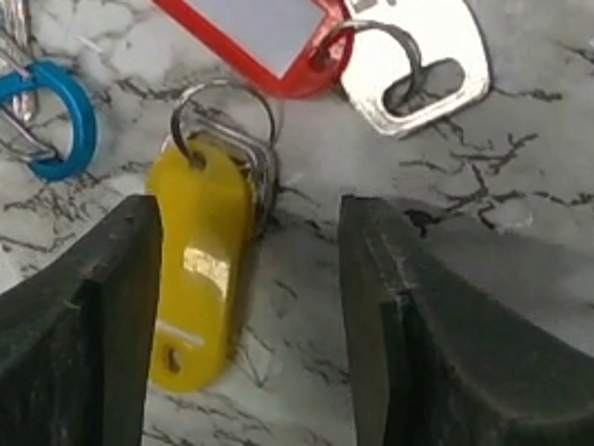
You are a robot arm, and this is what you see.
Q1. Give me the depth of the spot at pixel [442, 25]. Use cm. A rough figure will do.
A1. 14 centimetres.

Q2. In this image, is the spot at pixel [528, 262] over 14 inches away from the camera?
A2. No.

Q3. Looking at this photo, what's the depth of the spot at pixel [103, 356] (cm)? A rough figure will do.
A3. 10 centimetres.

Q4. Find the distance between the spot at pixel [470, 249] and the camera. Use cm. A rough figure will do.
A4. 15 centimetres.

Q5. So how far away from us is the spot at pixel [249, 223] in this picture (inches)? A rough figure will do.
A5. 6 inches.

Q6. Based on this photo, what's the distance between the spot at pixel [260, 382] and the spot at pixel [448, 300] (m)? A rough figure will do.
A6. 0.08 metres.

